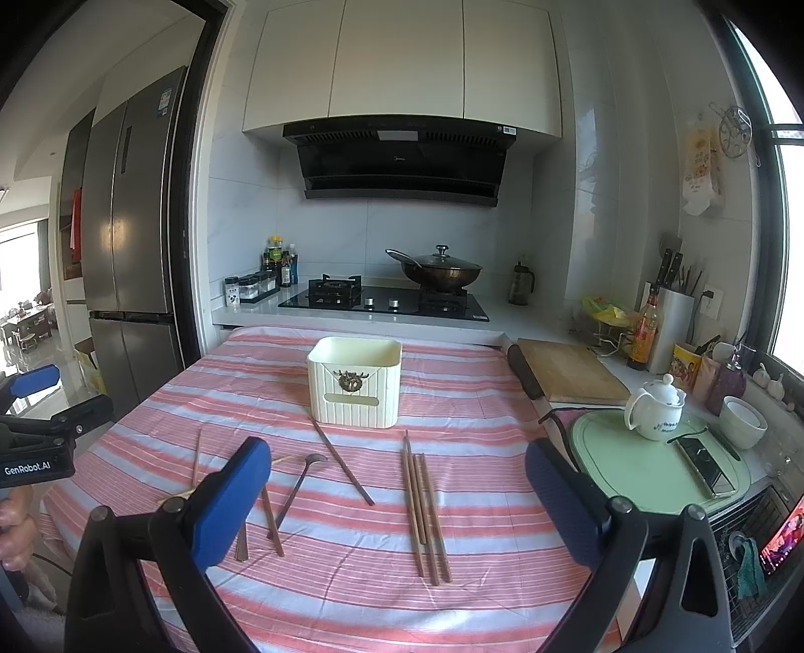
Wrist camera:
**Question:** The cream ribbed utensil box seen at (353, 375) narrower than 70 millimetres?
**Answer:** No

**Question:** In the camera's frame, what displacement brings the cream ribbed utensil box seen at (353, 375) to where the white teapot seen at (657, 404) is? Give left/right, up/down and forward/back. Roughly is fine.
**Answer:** Right: 490 millimetres / down: 45 millimetres / back: 151 millimetres

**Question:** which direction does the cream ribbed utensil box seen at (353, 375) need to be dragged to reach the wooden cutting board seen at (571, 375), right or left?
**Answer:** Right

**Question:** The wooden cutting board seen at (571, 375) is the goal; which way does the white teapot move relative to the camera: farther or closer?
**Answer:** Farther

